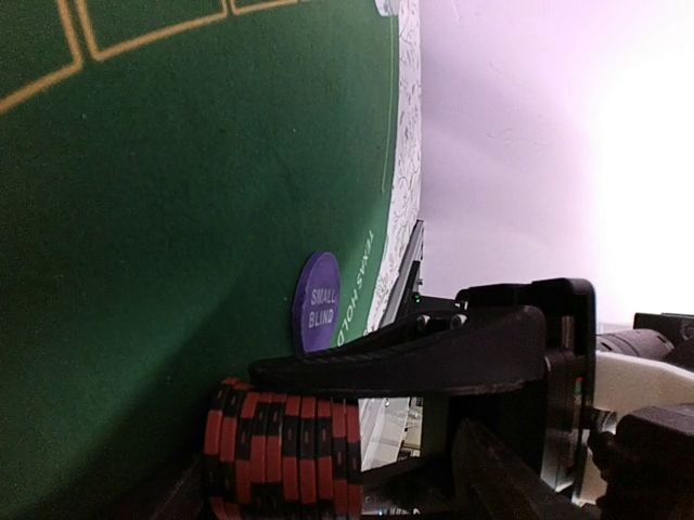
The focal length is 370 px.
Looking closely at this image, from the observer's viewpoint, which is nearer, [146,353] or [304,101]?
[146,353]

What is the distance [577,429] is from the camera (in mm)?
93

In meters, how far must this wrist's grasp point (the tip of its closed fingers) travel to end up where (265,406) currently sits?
0.027

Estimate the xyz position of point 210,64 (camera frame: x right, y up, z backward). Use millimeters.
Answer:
(-31, 44, -74)

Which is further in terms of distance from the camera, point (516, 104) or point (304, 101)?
point (516, 104)

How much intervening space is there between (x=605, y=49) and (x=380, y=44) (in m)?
0.449

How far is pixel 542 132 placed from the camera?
504mm

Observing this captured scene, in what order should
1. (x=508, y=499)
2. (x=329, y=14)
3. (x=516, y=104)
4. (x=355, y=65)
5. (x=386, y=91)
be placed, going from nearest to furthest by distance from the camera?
(x=508, y=499), (x=329, y=14), (x=355, y=65), (x=386, y=91), (x=516, y=104)

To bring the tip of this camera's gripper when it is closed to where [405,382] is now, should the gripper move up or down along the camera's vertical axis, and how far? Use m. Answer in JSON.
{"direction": "up", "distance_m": 0.020}

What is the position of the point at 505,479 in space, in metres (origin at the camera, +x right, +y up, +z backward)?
(0.034, -0.048, -0.063)

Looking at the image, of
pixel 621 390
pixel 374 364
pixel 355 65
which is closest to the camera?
pixel 374 364

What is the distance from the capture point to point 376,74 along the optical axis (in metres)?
0.220

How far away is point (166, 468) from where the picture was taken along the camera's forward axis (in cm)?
6.6

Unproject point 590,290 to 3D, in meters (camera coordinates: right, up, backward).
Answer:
(0.078, -0.011, -0.099)

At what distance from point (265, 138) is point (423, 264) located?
0.604 metres

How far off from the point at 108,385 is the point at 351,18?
7.31 inches

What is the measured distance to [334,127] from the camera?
157mm

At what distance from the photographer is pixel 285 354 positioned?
0.132 metres

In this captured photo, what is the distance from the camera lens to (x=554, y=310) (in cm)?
10.6

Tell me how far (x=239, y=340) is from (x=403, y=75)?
0.320 m

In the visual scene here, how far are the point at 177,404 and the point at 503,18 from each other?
0.590 m

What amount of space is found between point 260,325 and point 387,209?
0.643 feet

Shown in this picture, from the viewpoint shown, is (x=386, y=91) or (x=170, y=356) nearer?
(x=170, y=356)

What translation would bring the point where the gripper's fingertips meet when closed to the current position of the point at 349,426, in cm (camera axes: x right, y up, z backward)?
(0.1, 1.1, 1.3)

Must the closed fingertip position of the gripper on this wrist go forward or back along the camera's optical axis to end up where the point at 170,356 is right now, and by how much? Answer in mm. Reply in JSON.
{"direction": "back", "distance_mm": 20}

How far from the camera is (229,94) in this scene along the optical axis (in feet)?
0.274

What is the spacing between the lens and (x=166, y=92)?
0.063 metres
